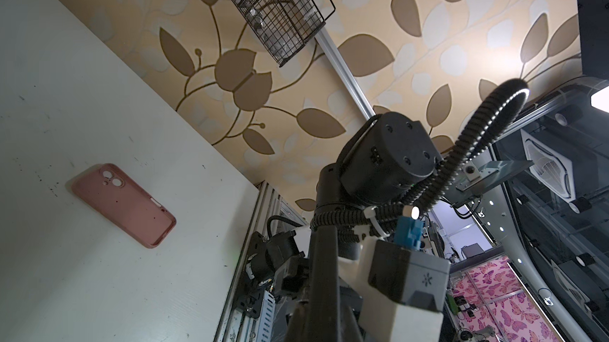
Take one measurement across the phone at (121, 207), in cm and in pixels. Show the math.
Actual size ≈ 7.3 cm
Edges: (111, 221), (138, 185)
Size in the image = sqrt((138 - 111)^2 + (221 - 185)^2) = 45 px
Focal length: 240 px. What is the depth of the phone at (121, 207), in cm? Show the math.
Depth = focal length * actual size / size in the image = 240 * 7.3 / 45 = 38.9 cm
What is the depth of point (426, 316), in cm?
11.5
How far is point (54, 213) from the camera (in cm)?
33.2
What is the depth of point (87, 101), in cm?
44.3
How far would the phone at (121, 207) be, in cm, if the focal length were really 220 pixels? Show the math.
Depth = focal length * actual size / size in the image = 220 * 7.3 / 45 = 35.7 cm
